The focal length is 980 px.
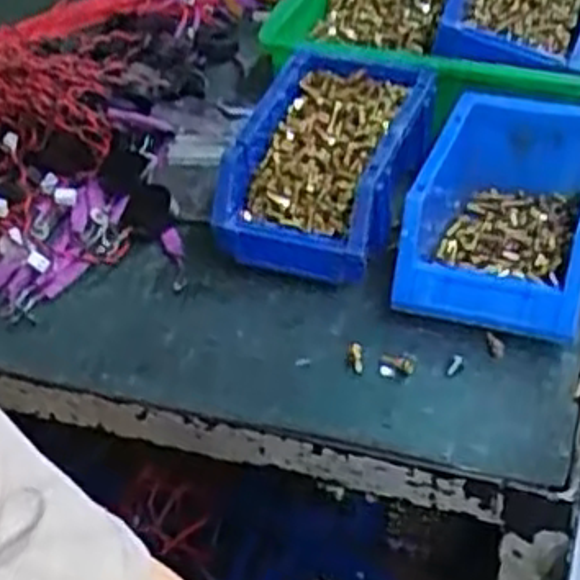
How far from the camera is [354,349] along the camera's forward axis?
57.1 cm

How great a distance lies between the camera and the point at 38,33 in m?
0.831

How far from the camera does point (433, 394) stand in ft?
1.803

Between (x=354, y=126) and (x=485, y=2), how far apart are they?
0.152 m

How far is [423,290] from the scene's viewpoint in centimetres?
56.7

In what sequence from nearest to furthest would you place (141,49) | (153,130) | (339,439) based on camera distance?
(339,439) → (153,130) → (141,49)

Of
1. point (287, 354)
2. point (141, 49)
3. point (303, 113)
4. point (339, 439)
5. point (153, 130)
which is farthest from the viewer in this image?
point (141, 49)

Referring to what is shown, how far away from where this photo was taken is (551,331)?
541 millimetres

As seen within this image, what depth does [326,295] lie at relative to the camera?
60.9 cm

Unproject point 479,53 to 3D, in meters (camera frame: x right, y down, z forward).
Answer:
(0.128, -0.160, 0.662)

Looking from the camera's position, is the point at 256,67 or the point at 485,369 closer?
the point at 485,369

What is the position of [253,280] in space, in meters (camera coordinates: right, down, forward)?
(-0.024, -0.006, 0.632)

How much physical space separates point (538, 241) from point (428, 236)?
6.7cm

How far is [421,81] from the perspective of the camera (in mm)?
652

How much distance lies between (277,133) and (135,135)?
13.8 cm

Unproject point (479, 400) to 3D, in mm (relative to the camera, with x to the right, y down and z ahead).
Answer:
(105, 62, 543)

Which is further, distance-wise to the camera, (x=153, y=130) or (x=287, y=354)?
(x=153, y=130)

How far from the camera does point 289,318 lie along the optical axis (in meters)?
0.606

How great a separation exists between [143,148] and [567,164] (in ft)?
0.987

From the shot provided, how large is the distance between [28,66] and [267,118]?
21.0 centimetres

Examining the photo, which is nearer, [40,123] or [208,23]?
[40,123]

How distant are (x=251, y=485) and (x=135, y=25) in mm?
437

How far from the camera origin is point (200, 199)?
691 mm
